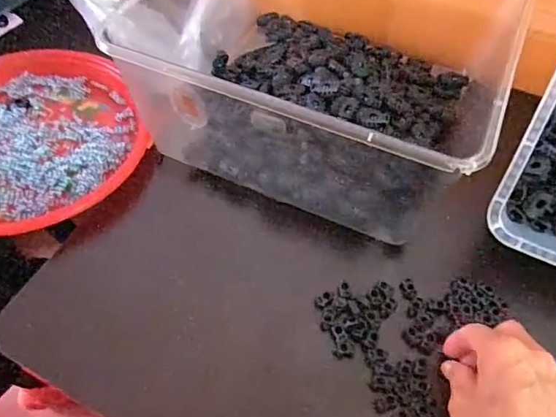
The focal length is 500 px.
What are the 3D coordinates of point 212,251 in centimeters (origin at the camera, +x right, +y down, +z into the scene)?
(-6.6, 4.3, 49.4)

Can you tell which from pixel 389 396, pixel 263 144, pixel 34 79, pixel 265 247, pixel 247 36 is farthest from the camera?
pixel 247 36

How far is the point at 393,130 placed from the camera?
447 millimetres

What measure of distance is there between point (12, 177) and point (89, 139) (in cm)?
8.0

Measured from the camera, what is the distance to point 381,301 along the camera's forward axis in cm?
40.5

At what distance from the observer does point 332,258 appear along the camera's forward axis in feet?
1.601

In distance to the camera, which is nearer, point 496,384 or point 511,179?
point 496,384

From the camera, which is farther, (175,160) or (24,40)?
(24,40)

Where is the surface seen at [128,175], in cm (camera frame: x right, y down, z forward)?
(-13.9, -3.1, 45.5)

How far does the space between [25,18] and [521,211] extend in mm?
620

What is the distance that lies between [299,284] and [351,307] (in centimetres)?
10.3

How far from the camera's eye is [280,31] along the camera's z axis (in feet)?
1.965

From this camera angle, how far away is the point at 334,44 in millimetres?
554

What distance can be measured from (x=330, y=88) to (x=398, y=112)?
0.215 feet

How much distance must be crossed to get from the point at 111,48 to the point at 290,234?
237mm

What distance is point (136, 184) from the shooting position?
1.513 feet

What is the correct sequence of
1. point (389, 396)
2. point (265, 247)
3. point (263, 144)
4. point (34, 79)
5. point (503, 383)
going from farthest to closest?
point (34, 79)
point (265, 247)
point (263, 144)
point (389, 396)
point (503, 383)

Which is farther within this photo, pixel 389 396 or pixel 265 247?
pixel 265 247

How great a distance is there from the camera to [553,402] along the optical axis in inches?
11.46

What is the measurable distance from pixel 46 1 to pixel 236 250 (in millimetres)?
428

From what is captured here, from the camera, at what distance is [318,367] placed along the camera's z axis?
1.562 ft

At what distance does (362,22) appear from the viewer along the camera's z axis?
601mm

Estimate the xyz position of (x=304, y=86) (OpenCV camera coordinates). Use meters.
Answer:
(0.025, -0.116, 0.470)
